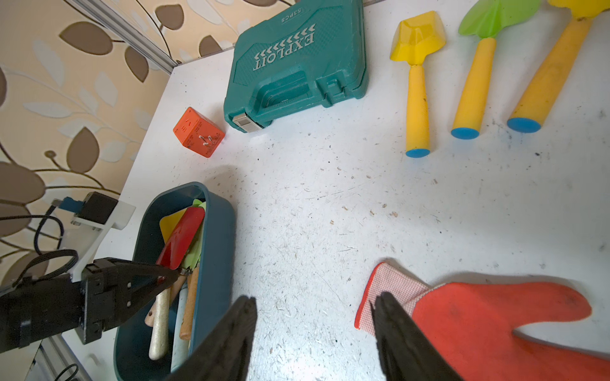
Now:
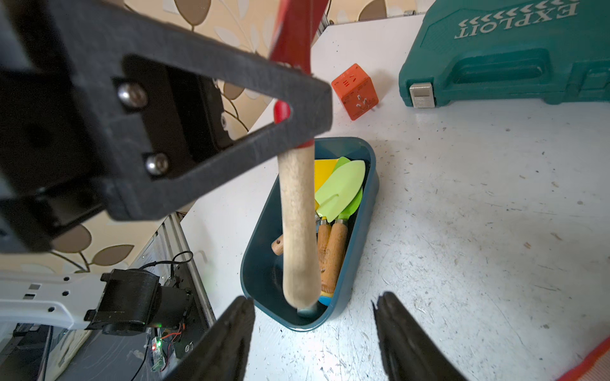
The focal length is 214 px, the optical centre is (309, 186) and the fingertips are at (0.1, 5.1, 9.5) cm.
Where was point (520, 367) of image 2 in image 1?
[341, 318]
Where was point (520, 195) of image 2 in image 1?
[323, 184]
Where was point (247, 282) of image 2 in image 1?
[122, 370]
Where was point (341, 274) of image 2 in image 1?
[195, 317]
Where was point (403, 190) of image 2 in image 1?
[255, 209]
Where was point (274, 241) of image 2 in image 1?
[147, 315]
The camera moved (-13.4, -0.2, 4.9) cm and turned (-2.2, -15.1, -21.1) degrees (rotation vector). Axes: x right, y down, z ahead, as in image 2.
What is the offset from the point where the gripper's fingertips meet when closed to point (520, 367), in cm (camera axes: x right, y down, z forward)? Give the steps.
Match in image 1: (341, 318)
Lens distortion: small
Corrected for the turn = (341, 318) rotated by (2.2, 15.1, 21.1) degrees = (348, 326)
Shift in x = 348 - 520 = -172 px
Pixels from centre = 348 - 309 = 39 px
Depth = (focal length * move right - pixels from centre * move ahead) / shift = (214 * (-13.4) - 39 * 4.9) / (-172) = (-2867.6 - 191.1) / (-172) = -3058.7 / (-172) = 17.8 cm
Right of the camera: about 17.6 cm
Down from the camera: about 14.1 cm
Offset = (right, down, depth) - fingertips = (17.6, 14.1, 17.8) - (0.1, 5.1, 9.5) = (17.5, 9.0, 8.3) cm
Between the fingers? no
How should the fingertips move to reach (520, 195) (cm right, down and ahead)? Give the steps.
Match in image 1: (323, 184)
Lens distortion: small
Corrected for the turn = (323, 184) rotated by (2.2, 15.1, 21.1) degrees = (382, 192)
Shift in x = 382 - 520 = -138 px
Pixels from centre = 382 - 309 = 73 px
Depth = (focal length * move right - pixels from centre * move ahead) / shift = (214 * (-13.4) - 73 * 4.9) / (-138) = (-2867.6 - 357.7) / (-138) = -3225.3 / (-138) = 23.4 cm
Right of the camera = (x - centre x) * depth / focal length = (520 - 309) * 23.4 / 214 = 23.1 cm
Down from the camera = (y - centre y) * depth / focal length = (195 - 186) * 23.4 / 214 = 1.0 cm
Offset = (right, down, depth) - fingertips = (23.1, 1.0, 23.4) - (0.1, 5.1, 9.5) = (23.0, -4.1, 13.9) cm
Between the fingers? no
